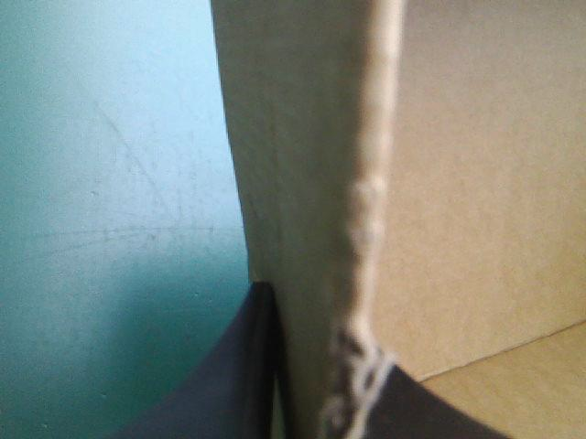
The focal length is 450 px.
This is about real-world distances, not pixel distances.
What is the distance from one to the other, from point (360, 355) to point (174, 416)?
33 millimetres

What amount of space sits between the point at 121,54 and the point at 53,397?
0.232m

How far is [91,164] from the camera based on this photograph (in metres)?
0.303

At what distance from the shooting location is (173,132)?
33.6 centimetres

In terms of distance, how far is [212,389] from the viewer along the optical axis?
2.79 inches

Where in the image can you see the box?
[476,183]

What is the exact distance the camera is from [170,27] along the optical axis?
361 millimetres

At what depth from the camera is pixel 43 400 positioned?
0.251 m

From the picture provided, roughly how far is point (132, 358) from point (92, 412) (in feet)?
0.113

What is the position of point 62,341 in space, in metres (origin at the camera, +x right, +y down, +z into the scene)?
(-0.131, 0.084, 0.264)

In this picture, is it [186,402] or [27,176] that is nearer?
[186,402]

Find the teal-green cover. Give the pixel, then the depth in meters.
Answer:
(110, 183), 0.305 meters

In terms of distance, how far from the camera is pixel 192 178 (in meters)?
0.332

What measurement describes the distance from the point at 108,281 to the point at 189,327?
2.35 inches

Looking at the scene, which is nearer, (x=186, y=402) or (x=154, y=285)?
(x=186, y=402)

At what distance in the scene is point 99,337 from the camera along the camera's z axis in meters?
0.274

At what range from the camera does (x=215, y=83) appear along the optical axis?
0.364 m

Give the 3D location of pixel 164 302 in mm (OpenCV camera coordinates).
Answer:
(-82, 69, 297)
